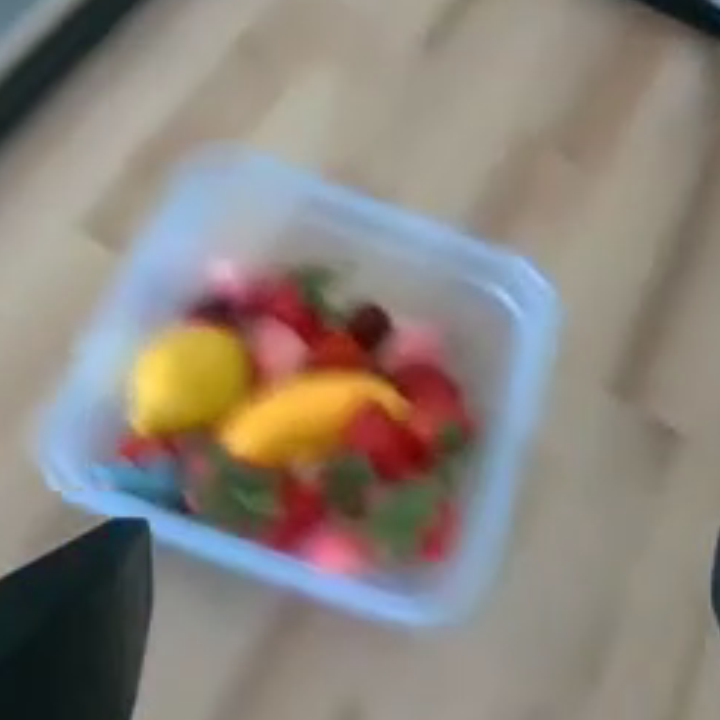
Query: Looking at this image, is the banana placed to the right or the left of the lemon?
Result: right
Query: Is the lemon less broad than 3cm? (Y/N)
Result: N
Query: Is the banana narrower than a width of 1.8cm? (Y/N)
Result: N
